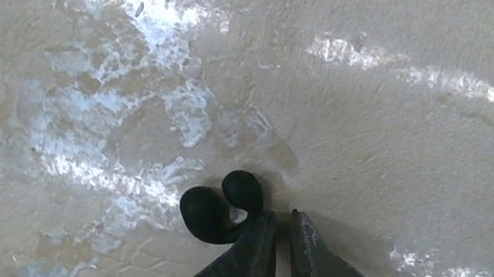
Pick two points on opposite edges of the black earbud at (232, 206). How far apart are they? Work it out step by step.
True size: about 2.7 cm
Opposite edges: (186, 225), (262, 195)
Size in pixels = sqrt((262 - 186)^2 + (225 - 195)^2) = 82 px
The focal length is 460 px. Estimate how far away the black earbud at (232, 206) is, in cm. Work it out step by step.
Distance = focal length * true size / size in pixels = 460 * 2.7 / 82 = 15.1 cm
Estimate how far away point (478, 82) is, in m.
0.140
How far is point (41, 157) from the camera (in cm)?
15.9
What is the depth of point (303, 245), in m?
0.114
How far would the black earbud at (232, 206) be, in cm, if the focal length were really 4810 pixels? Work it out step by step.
Distance = focal length * true size / size in pixels = 4810 * 2.7 / 82 = 158.4 cm
